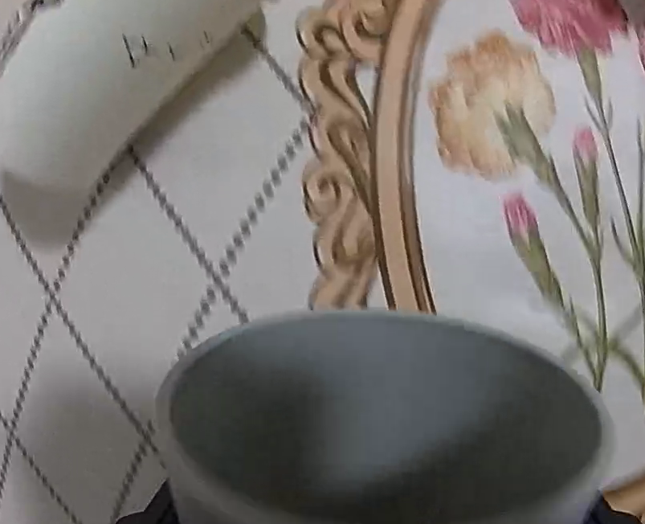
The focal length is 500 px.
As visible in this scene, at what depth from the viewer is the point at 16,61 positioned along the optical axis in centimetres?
10.6

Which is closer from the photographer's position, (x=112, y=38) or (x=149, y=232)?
(x=112, y=38)

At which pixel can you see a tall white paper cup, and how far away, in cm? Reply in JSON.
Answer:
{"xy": [108, 34], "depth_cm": 10.7}

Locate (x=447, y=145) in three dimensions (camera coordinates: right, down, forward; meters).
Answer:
(0.039, -0.038, 0.153)

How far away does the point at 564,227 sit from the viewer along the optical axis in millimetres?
150

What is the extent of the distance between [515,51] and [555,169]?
44 mm

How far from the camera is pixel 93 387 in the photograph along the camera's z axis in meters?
0.161

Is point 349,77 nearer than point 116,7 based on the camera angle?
No

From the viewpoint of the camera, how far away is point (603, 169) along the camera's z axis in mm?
149

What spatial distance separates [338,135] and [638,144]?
0.106 m

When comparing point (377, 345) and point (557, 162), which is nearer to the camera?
point (377, 345)

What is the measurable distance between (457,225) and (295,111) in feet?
0.209

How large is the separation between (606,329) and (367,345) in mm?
87

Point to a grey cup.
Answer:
(372, 506)

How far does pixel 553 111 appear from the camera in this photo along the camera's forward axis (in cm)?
15.0

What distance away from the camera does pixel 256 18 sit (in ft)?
0.514

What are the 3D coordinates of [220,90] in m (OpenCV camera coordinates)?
(-0.035, -0.058, 0.158)

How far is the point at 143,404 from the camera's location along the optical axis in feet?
0.522

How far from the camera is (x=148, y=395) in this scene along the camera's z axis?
0.522 ft
